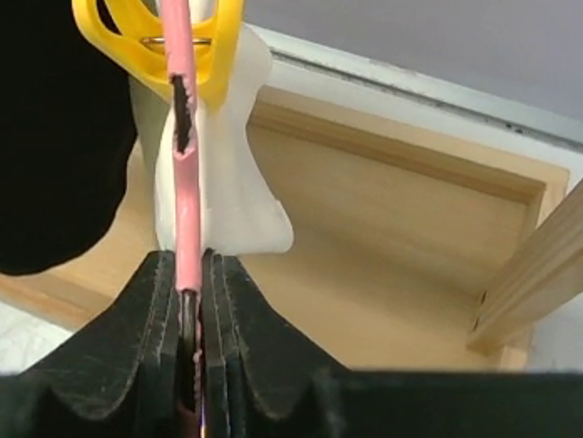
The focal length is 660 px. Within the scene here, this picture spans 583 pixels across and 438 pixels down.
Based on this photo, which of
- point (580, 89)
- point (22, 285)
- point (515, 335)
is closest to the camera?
point (515, 335)

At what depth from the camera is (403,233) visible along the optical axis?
543 mm

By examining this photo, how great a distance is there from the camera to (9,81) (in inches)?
11.17

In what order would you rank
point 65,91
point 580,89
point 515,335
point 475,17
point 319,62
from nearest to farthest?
point 65,91, point 515,335, point 475,17, point 580,89, point 319,62

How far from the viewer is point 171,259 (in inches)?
5.09

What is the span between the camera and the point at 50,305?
483 millimetres

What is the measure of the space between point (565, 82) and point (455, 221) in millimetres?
150

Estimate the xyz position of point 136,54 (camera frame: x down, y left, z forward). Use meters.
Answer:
(-0.035, 0.033, 0.137)

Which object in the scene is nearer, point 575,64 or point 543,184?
point 543,184

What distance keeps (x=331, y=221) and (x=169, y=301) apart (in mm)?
442

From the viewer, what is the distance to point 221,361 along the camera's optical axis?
0.085 m

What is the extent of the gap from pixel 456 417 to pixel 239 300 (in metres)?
0.076

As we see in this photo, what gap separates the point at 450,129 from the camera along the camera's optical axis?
0.589 metres

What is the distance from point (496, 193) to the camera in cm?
54.7

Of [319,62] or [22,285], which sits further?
[319,62]

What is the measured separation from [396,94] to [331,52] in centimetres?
7.4

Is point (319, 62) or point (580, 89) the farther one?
point (319, 62)

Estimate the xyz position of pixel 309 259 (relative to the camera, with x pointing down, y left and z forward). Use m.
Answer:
(0.032, -0.013, 0.538)

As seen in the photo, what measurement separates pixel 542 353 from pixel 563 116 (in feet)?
0.698

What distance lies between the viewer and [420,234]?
1.778ft

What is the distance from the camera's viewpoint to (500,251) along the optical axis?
535 mm

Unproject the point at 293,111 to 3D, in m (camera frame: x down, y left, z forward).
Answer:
(-0.089, 0.000, 0.541)
